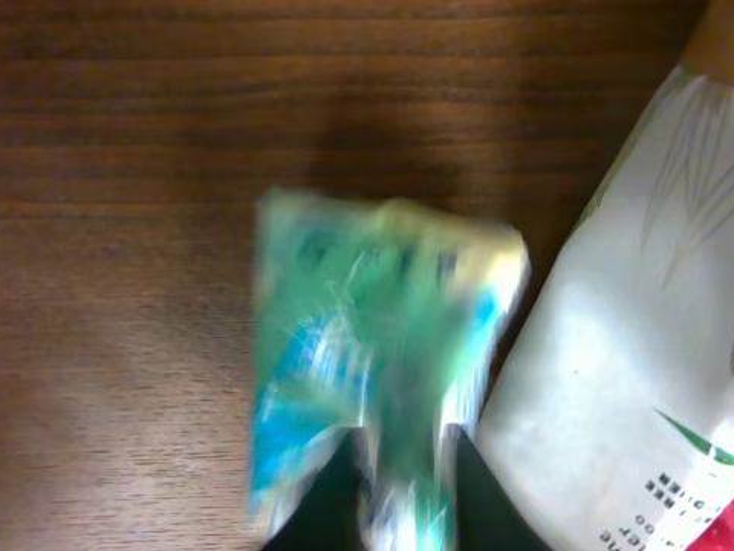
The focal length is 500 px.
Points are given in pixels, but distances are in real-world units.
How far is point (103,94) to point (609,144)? approx. 113 mm
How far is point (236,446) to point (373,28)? approx. 122 mm
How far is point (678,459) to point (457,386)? approx. 41 mm
